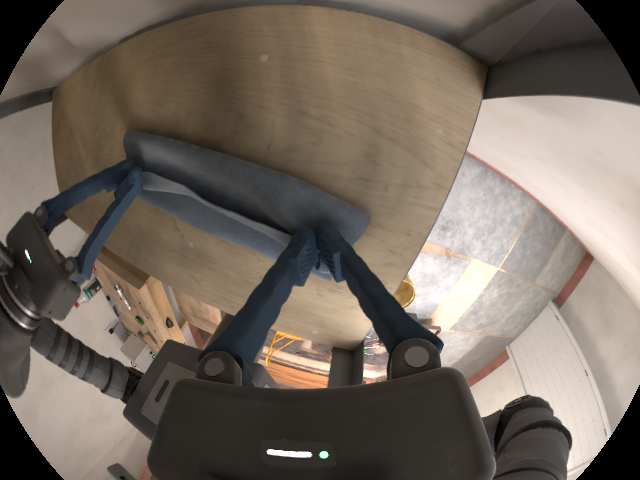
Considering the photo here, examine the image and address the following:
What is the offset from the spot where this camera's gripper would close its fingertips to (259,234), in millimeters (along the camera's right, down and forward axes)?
(-60, -8, 32)

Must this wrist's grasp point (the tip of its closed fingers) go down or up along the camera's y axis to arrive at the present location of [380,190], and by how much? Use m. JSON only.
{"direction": "up", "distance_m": 0.044}

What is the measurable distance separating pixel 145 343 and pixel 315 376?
2165 mm

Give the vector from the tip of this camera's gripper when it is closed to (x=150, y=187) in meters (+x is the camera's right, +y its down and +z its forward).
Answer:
(-0.190, -0.062, 0.004)

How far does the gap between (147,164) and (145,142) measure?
3.2cm

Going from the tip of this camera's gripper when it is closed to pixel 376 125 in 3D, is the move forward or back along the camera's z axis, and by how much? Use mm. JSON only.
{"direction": "back", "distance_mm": 31}

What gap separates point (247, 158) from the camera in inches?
6.87

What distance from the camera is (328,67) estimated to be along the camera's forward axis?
0.127 metres

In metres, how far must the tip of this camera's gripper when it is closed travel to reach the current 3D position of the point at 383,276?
0.088

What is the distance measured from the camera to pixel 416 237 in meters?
0.188

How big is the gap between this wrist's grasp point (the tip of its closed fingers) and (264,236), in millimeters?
63

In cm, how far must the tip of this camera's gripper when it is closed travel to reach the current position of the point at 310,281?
7.3

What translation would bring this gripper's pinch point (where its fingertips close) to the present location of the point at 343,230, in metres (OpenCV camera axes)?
(0.021, -0.010, -0.005)

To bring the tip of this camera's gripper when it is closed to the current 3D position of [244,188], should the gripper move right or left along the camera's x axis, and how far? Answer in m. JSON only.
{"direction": "left", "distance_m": 0.062}

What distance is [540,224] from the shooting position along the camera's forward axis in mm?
1026

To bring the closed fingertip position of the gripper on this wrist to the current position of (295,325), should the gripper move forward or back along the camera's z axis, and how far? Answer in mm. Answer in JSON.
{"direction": "forward", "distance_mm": 105}

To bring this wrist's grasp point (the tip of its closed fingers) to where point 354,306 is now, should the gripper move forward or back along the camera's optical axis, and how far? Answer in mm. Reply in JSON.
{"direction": "forward", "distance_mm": 68}

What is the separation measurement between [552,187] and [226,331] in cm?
84.1

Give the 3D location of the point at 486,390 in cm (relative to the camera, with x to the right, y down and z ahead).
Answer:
(240.2, 217.1, 181.1)

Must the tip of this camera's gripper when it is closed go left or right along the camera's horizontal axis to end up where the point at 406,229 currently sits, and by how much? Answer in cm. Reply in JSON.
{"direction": "right", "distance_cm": 8.2}
